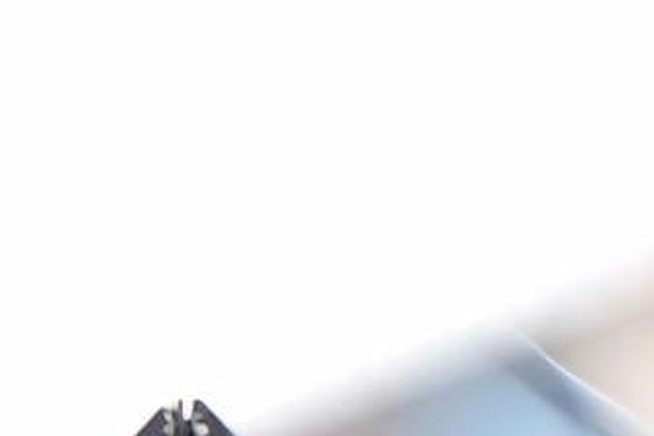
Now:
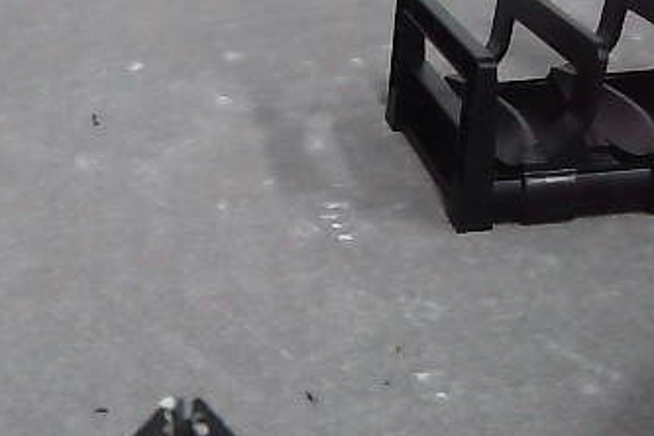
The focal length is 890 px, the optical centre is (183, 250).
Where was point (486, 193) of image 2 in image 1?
out of view
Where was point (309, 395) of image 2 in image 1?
out of view
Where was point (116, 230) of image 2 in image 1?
out of view
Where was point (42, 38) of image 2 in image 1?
out of view
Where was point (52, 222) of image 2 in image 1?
out of view
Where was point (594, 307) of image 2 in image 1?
out of view
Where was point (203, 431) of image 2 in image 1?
on the gripper
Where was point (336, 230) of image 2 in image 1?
out of view
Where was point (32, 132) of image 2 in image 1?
out of view
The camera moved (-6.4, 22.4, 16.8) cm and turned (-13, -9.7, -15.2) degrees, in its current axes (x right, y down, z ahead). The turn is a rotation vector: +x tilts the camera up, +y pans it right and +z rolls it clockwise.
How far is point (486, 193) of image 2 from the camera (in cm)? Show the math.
In image 1: out of view, so can't triangulate
Depth ≈ 39.0 cm
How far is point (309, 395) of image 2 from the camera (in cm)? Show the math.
In image 1: out of view, so can't triangulate
Depth ≈ 31.1 cm
